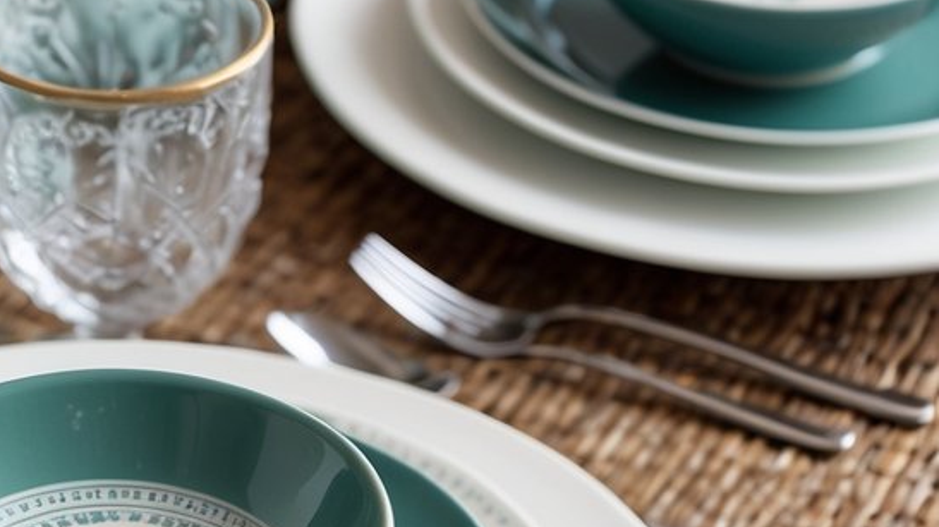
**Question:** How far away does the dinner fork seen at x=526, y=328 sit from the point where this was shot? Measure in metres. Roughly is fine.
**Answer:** From the look of it, the dinner fork seen at x=526, y=328 is 1.3 metres from the camera.

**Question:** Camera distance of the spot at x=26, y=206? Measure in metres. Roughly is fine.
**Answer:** The distance from the camera to the spot at x=26, y=206 is 1.2 metres.

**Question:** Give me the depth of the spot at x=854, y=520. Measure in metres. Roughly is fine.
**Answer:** The camera depth at the spot at x=854, y=520 is 1.2 metres.

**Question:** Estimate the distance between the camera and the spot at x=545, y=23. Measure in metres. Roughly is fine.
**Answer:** The spot at x=545, y=23 lies at roughly 1.4 metres from the camera.

